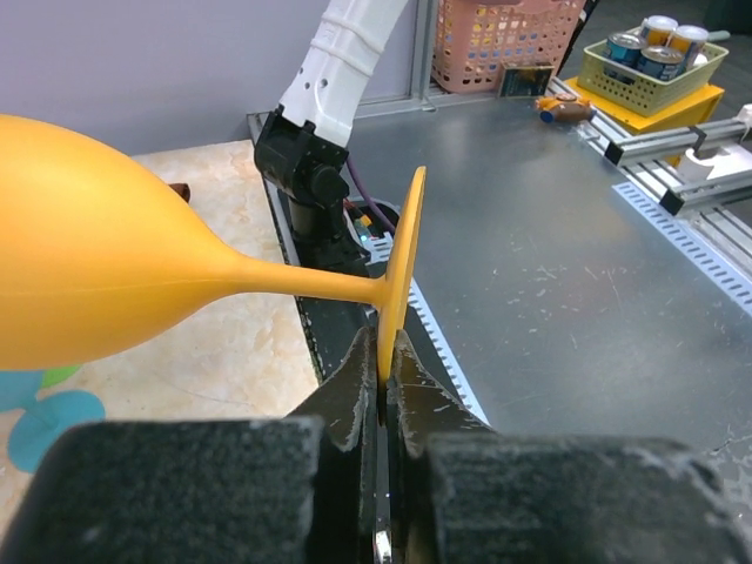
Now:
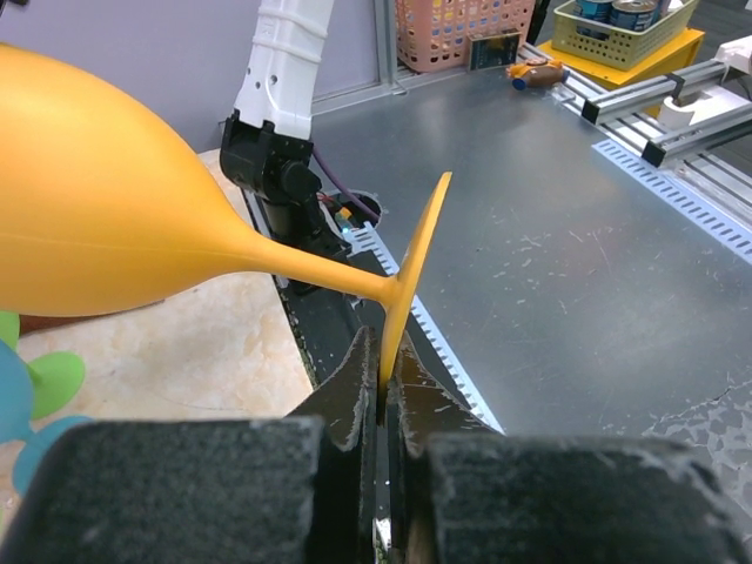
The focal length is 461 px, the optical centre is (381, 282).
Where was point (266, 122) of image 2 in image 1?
[307, 123]
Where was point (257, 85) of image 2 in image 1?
[307, 85]
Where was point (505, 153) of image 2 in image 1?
[528, 182]
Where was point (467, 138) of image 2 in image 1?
[491, 162]
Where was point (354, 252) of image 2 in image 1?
[372, 260]
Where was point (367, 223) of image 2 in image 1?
[386, 234]
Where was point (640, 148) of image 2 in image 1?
[659, 195]
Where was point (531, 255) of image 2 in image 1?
[546, 286]
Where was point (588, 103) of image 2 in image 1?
[612, 145]
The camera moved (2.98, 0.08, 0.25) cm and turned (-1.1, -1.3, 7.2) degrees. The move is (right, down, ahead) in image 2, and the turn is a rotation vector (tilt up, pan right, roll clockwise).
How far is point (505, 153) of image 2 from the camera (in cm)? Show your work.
Match in image 1: (528, 182)
Lens distortion: small
Without the rotation = (528, 182) rotated by (1.1, 1.3, -7.2) degrees = (526, 153)
Parallax in x = 526 - 505 = 21 px
Pixels from centre = 526 - 381 = 145 px
Depth = (focal length * move right - pixels from centre * move ahead) / parallax = (461 * 2.98 - 145 * 0.25) / 21 = (1373.78 - 36.25) / 21 = 1337.53 / 21 = 63.7 cm
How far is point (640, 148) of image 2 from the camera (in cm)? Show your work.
Match in image 1: (659, 195)
Lens distortion: small
Without the rotation = (659, 195) rotated by (1.1, 1.3, -7.2) degrees = (661, 149)
Parallax in x = 661 - 640 = 21 px
Pixels from centre = 661 - 381 = 280 px
Depth = (focal length * move right - pixels from centre * move ahead) / parallax = (461 * 2.98 - 280 * 0.25) / 21 = (1373.78 - 70) / 21 = 1303.78 / 21 = 62.1 cm
